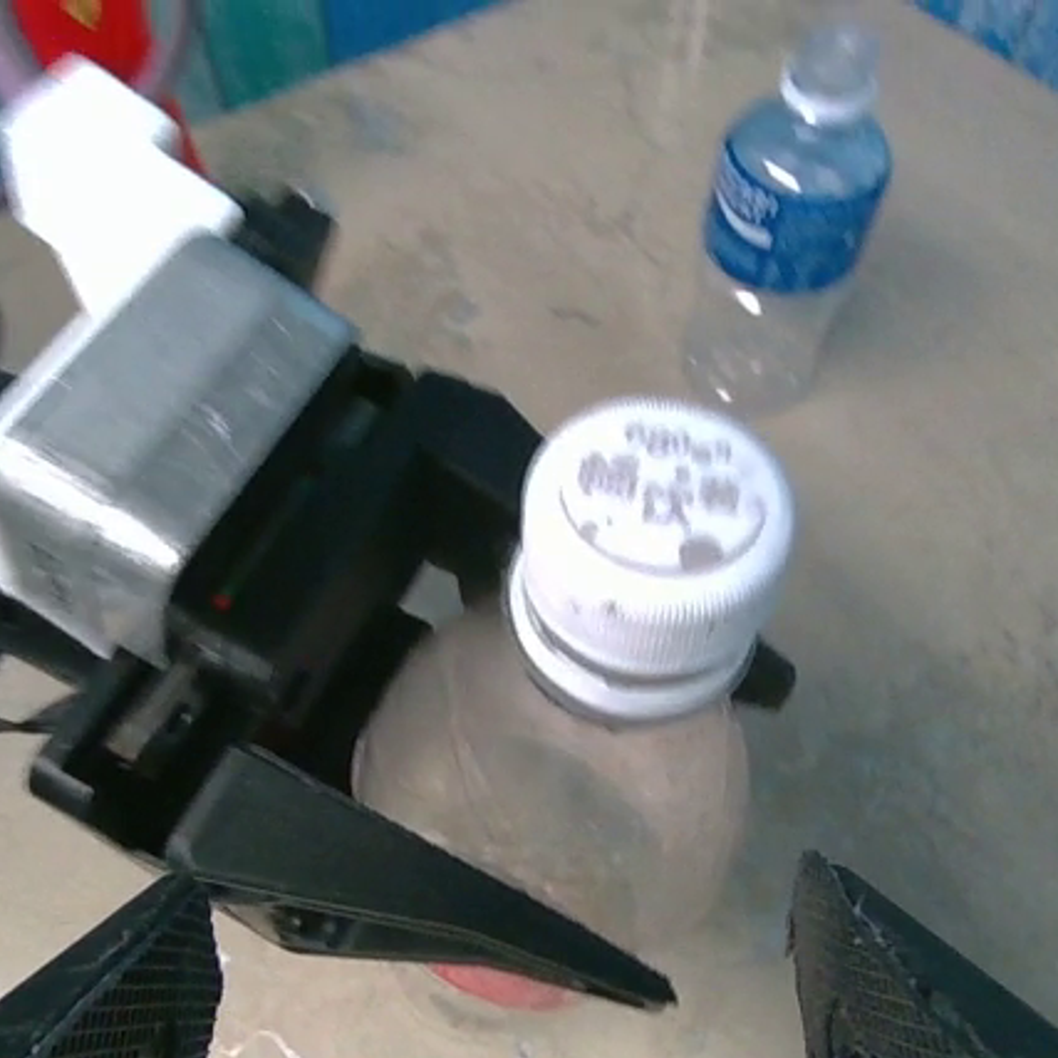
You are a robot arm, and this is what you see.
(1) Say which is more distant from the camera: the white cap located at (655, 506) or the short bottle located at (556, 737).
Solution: short bottle
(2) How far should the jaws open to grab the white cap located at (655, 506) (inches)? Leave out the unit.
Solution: 1.1
